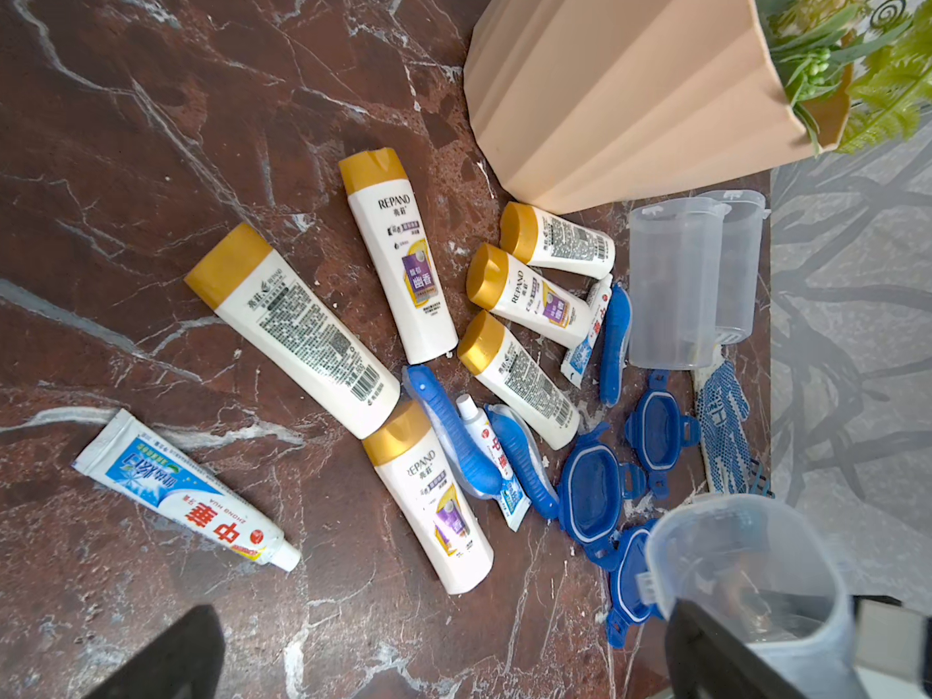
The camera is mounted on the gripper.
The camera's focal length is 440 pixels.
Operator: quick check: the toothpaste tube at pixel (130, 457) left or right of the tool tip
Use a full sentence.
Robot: From the hand's current position, the toothpaste tube at pixel (130, 457) is to the left.
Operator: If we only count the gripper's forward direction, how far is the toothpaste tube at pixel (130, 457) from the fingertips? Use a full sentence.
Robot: The axial distance from the jaws to the toothpaste tube at pixel (130, 457) is 0.097 m.
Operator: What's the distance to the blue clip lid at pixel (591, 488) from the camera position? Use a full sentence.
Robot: Judging by eye, the blue clip lid at pixel (591, 488) is 0.407 m from the camera.
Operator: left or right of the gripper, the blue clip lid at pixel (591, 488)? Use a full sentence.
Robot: To line up with the blue clip lid at pixel (591, 488), the gripper must shift right.
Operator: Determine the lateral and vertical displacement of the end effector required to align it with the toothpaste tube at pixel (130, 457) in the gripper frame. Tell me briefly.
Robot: Shift 0.137 m to the left and 0.031 m down.
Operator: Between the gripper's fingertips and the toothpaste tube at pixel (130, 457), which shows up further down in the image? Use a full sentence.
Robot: The gripper's fingertips are further down in the image.
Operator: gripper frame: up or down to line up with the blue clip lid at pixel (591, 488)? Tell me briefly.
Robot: You'd move down.
